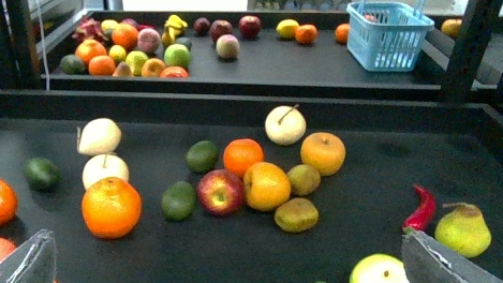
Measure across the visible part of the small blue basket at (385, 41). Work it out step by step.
Real span ≈ 25.0 cm
Opposite edges: (350, 26), (433, 26)
Span in pixels = 433 - 350 = 83 px
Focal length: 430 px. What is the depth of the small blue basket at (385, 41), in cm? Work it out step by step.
Distance from the camera = focal length · real span / span in pixels = 430 · 25.0 / 83 = 129.5 cm
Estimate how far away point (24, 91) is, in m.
1.069
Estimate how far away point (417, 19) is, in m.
1.340
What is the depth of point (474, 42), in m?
0.920
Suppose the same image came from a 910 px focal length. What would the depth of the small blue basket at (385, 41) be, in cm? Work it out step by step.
Distance from the camera = focal length · real span / span in pixels = 910 · 25.0 / 83 = 274.1 cm
